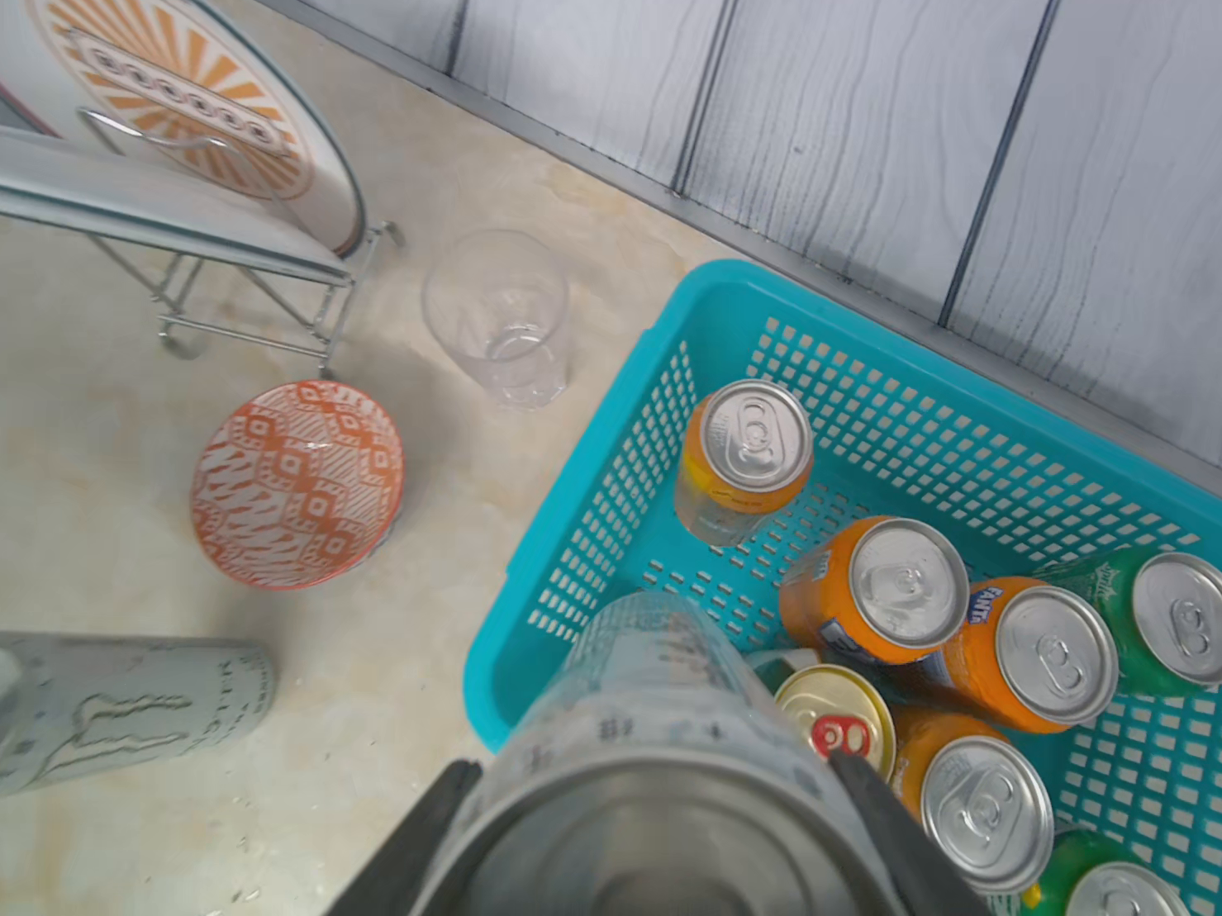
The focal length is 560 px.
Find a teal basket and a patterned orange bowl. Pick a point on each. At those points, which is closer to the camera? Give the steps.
Teal basket: at (1189, 776), depth ≈ 27.6 cm
Patterned orange bowl: at (297, 494), depth ≈ 34.8 cm
Comparison: 27.6 < 34.8
Closer: teal basket
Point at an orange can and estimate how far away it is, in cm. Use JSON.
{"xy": [875, 594], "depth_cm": 24.9}
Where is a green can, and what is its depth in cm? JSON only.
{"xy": [1172, 608], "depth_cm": 25.4}
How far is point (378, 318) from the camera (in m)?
0.405
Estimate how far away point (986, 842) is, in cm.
22.2
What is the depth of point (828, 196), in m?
0.390
